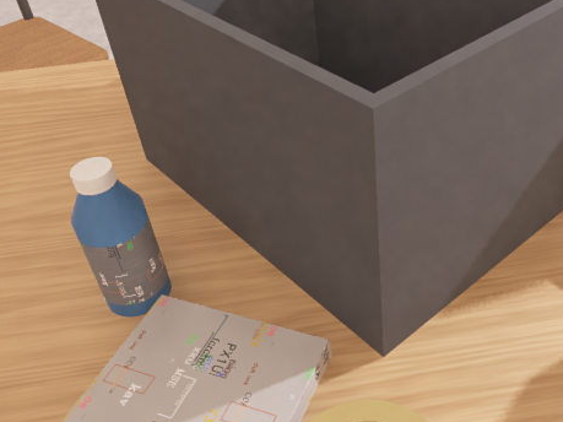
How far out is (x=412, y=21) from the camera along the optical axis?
0.632m

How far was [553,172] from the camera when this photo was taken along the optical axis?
0.523 m

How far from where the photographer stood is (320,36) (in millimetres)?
774

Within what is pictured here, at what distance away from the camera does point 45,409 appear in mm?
489

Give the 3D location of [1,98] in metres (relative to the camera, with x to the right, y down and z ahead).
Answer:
(-0.370, -0.150, 0.884)

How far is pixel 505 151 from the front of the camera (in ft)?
1.488

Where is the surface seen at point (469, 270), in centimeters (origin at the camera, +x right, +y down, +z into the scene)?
(15.4, 4.9, 50.5)

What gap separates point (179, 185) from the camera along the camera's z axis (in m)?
0.679

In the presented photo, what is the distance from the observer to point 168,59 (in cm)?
53.8

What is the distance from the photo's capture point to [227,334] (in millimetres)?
491

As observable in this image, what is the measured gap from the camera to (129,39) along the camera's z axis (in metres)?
0.591

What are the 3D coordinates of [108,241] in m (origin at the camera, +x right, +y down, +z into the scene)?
(-0.129, 0.022, 0.493)
